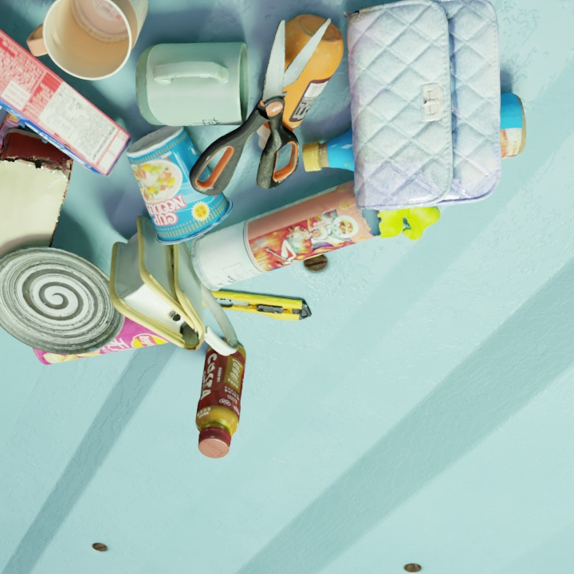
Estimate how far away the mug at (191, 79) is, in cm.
73.5
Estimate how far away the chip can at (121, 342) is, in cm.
99.2
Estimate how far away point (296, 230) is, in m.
0.807
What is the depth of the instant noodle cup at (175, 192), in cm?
82.4
